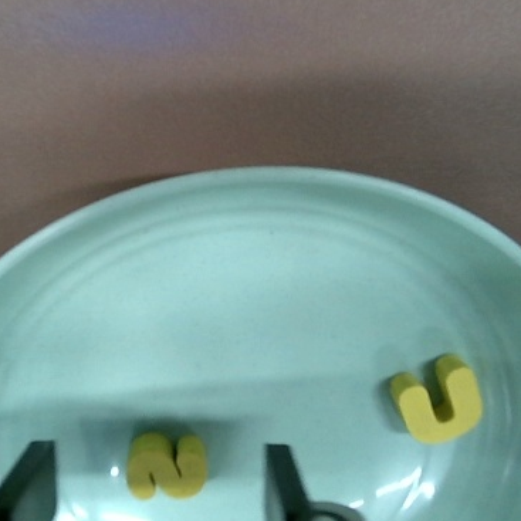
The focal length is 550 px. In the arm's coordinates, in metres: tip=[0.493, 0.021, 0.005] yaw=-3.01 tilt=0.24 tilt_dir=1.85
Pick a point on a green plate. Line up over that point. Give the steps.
Green plate: pixel (239, 307)
Going straight down, the gripper lands at: (163, 470)
Error right in the image ≈ 0.023 m
Error up in the image ≈ 0.049 m
Image right, in the arm's axes = (cos(yaw), sin(yaw)) = (cos(-3.01), sin(-3.01)) = (-0.991, -0.131)
Image up, in the arm's axes = (-sin(yaw), cos(yaw)) = (0.131, -0.991)
Move = error right * image right + error up * image up = 0.023 * (-0.991, -0.131) + 0.049 * (0.131, -0.991) = (-0.016, -0.052) m
New position = tip + move = (0.493, 0.021) + (-0.016, -0.052) = (0.477, -0.031) m
Distance to move = sqrt((-0.016)^2 + (-0.052)^2) = 0.054 m
Lined up to begin with (within 0.02 m)? 0.054 >= 0.02, so no
